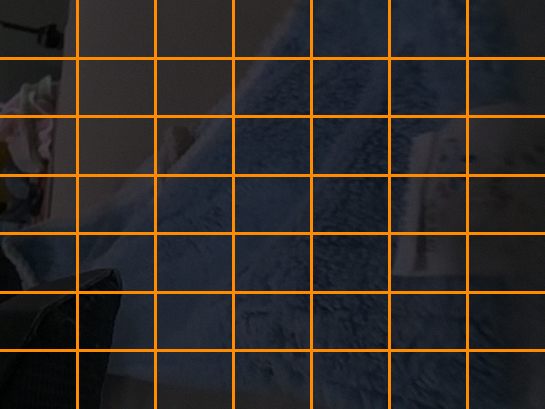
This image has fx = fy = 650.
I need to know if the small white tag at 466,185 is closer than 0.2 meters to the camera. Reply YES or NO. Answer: YES
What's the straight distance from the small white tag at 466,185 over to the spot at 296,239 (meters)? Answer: 0.04 meters
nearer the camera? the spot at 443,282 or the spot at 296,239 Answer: The spot at 443,282
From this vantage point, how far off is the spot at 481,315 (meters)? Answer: 0.08 meters
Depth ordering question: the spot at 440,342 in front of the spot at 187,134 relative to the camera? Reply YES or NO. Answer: YES
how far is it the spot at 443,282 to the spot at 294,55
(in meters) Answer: 0.08 meters
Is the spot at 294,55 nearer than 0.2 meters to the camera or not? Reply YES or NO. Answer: YES
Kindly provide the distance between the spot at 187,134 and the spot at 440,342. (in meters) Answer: 0.18 meters
